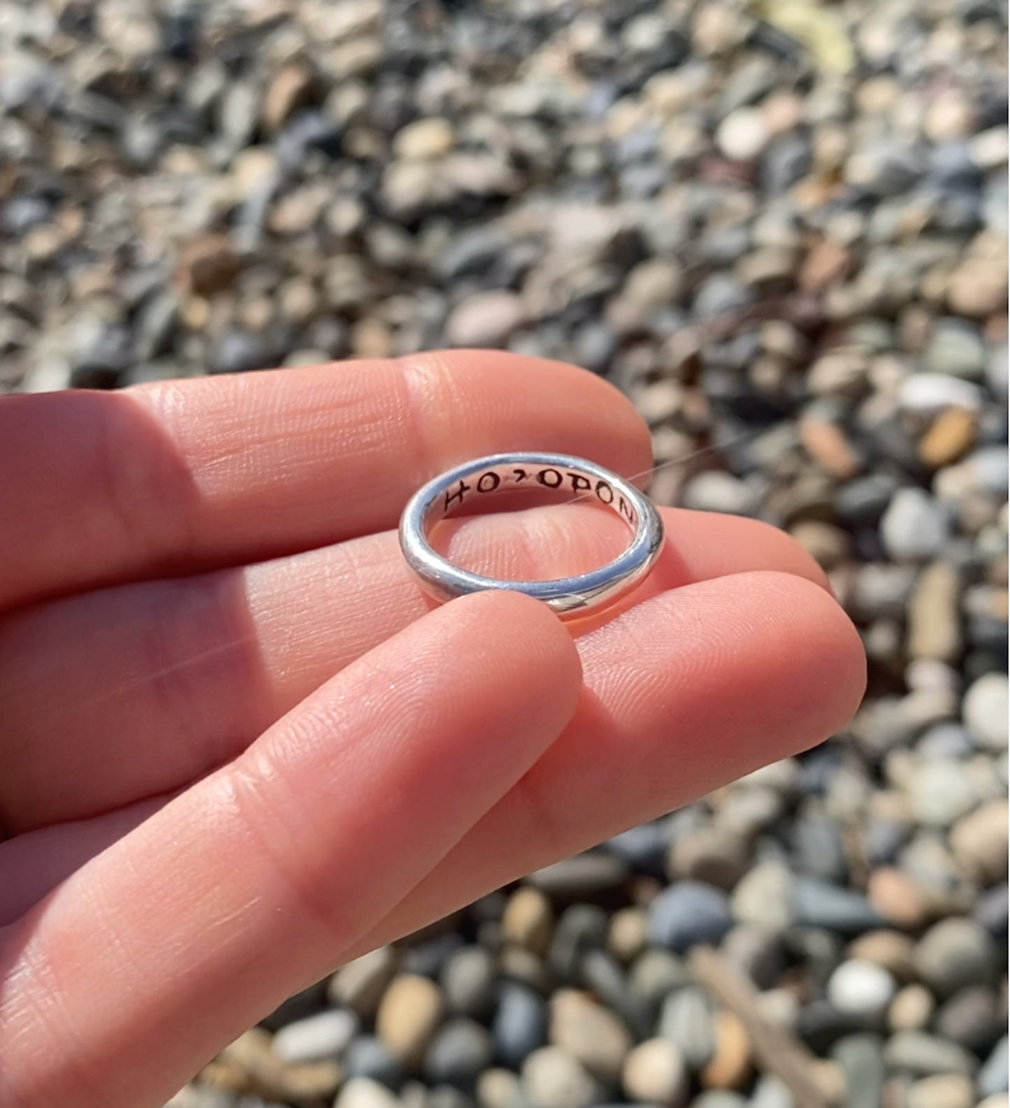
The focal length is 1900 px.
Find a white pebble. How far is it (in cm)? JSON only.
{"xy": [316, 1036], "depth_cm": 30.2}
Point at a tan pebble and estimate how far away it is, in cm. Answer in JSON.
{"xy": [936, 614], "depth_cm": 33.4}
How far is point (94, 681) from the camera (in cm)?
27.4
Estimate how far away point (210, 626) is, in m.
0.278
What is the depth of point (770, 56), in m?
0.448
